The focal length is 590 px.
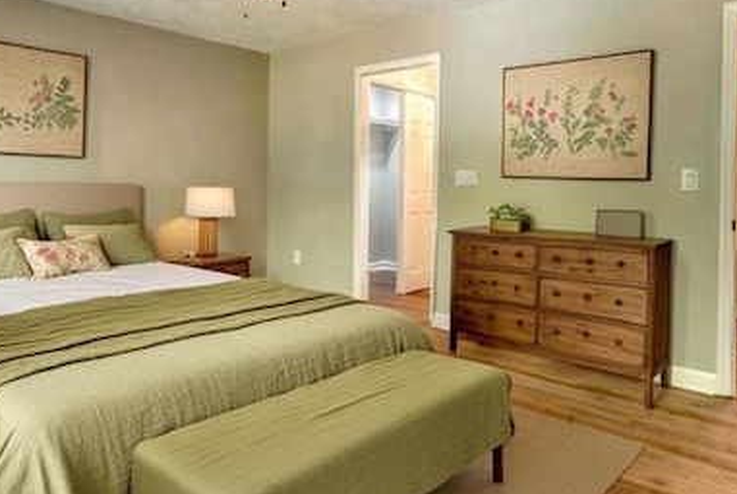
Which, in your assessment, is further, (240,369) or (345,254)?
(345,254)

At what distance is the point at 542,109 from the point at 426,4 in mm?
1133

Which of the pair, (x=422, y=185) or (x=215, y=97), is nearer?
(x=215, y=97)

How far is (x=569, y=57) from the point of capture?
382 centimetres

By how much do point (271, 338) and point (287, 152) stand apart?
11.7 feet

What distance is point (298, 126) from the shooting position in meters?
5.51

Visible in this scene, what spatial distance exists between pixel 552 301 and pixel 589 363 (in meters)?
0.39

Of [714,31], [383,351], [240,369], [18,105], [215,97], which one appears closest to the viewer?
[240,369]

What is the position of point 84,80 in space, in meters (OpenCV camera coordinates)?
(-2.15, -1.26, 4.26)

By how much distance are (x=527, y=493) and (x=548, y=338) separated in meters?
1.36

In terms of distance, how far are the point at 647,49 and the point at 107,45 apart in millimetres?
3827

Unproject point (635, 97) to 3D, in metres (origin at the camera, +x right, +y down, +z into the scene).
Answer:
(1.61, -0.91, 3.58)

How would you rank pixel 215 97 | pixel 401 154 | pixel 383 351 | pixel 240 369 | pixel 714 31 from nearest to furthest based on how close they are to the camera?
pixel 240 369 → pixel 383 351 → pixel 714 31 → pixel 215 97 → pixel 401 154

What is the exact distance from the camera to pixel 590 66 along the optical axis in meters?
3.72

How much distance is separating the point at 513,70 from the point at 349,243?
2.06 m

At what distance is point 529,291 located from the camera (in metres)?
3.64

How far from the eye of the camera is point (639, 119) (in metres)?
3.58

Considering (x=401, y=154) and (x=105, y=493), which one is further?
(x=401, y=154)

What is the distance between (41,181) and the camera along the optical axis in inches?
163

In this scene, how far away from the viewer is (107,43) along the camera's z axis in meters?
4.38

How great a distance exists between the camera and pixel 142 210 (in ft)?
15.6

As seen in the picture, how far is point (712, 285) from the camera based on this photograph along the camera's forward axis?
135 inches

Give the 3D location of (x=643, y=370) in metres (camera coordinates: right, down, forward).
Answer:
(1.44, 0.63, 3.27)
